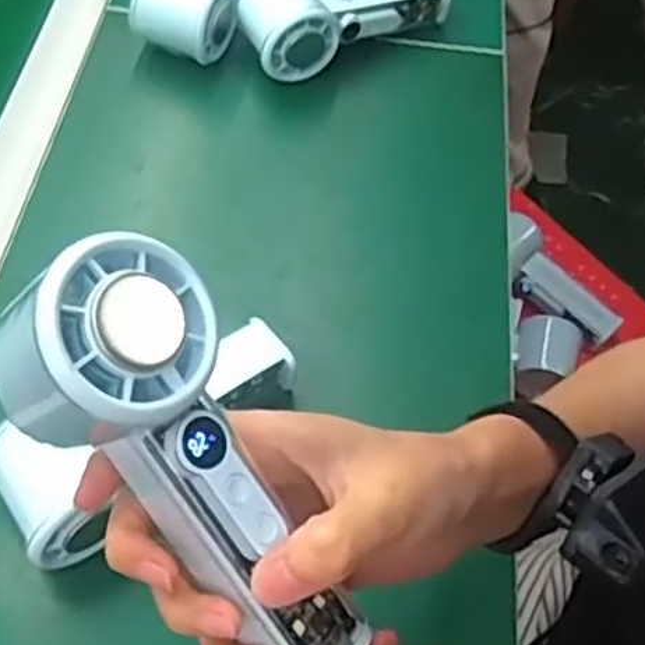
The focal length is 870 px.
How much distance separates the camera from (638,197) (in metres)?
1.547

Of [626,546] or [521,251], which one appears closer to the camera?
[626,546]

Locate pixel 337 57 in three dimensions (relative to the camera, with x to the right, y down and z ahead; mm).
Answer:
(10, -189, 605)

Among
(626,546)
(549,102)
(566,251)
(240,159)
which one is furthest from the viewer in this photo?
(549,102)

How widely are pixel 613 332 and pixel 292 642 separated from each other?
620 millimetres

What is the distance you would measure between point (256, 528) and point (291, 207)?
12.33 inches

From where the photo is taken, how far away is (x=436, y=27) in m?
0.640

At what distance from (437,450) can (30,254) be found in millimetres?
297

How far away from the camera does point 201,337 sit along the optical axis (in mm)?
267

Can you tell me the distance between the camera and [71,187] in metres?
0.533

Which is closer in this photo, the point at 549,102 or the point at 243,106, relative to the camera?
the point at 243,106

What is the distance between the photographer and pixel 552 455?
358mm

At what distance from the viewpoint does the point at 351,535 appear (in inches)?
10.22

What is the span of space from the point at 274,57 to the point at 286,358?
0.758 feet

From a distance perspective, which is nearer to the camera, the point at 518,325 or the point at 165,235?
the point at 165,235

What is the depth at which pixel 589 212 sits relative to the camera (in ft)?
5.186

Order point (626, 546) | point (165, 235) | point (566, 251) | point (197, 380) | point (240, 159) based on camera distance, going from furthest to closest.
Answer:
1. point (566, 251)
2. point (240, 159)
3. point (165, 235)
4. point (626, 546)
5. point (197, 380)

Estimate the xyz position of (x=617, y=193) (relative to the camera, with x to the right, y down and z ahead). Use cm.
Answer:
(52.8, -23.5, 156.9)

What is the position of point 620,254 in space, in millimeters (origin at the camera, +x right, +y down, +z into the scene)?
(521, -123, 1547)

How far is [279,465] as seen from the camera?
297 mm

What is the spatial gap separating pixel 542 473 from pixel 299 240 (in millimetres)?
232

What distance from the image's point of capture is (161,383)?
0.258 metres

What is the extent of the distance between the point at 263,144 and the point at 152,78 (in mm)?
93
